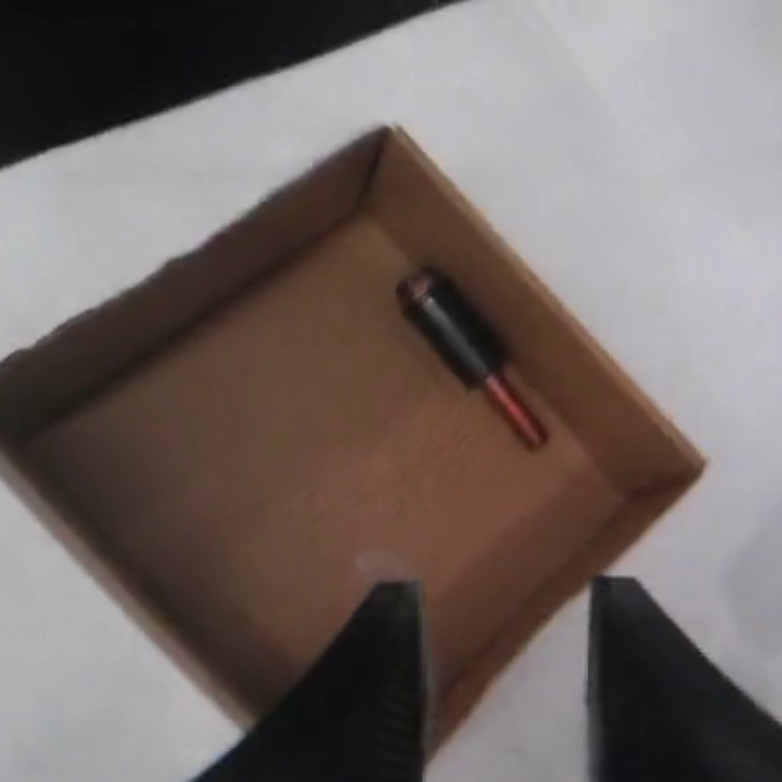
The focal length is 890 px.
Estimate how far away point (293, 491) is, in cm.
27.2
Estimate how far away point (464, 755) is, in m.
0.26
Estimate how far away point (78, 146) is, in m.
0.28
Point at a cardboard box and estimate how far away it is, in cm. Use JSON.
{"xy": [241, 426], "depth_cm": 27.3}
